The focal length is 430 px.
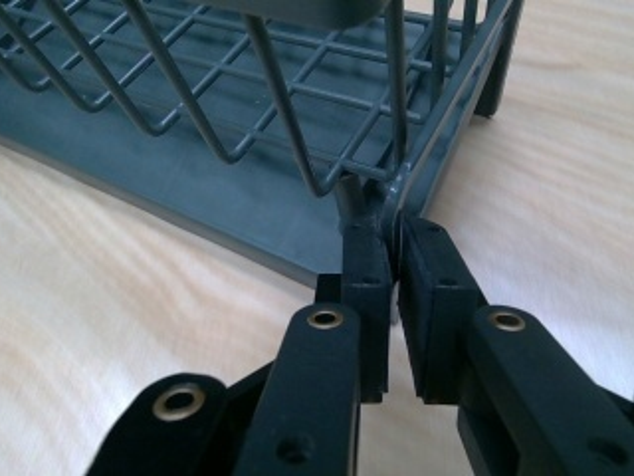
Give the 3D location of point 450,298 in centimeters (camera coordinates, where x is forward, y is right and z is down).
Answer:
(6.9, 2.2, 1.0)

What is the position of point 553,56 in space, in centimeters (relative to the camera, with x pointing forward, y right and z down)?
(17.5, 10.2, -7.8)

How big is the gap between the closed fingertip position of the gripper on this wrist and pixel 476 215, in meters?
0.050

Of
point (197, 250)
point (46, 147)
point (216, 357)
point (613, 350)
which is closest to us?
point (613, 350)

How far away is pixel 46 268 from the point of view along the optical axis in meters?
0.168

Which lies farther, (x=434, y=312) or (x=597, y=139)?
(x=597, y=139)

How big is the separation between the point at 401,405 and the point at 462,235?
0.059 metres

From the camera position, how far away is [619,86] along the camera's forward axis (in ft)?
0.527

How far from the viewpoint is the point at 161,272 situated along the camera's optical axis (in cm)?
15.7

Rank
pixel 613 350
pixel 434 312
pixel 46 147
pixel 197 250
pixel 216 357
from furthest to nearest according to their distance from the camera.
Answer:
pixel 46 147, pixel 197 250, pixel 216 357, pixel 613 350, pixel 434 312

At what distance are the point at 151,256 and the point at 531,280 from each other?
0.428ft

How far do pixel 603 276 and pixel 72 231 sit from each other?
0.621 feet

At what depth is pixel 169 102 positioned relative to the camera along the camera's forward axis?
0.168 metres

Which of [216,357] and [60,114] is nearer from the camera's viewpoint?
[216,357]

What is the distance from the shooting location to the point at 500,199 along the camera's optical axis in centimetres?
14.5

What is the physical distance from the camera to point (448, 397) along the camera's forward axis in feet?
0.248

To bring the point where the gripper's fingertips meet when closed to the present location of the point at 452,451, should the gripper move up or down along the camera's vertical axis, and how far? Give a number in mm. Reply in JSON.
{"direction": "down", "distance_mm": 50}

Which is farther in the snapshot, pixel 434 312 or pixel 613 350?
pixel 613 350

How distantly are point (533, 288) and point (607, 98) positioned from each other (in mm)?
91

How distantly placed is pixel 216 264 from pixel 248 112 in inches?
2.11

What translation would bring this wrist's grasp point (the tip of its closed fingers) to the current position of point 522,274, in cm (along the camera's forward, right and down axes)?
(1.9, 4.5, 0.5)

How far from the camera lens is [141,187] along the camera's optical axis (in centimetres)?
15.9

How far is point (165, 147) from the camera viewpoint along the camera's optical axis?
16.1cm

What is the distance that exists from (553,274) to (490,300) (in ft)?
0.072

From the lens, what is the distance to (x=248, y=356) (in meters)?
0.135

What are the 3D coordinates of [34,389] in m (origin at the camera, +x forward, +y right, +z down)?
(0.144, -0.089, 0.048)

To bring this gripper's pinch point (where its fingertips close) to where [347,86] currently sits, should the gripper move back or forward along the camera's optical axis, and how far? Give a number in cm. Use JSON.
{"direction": "forward", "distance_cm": 3.1}
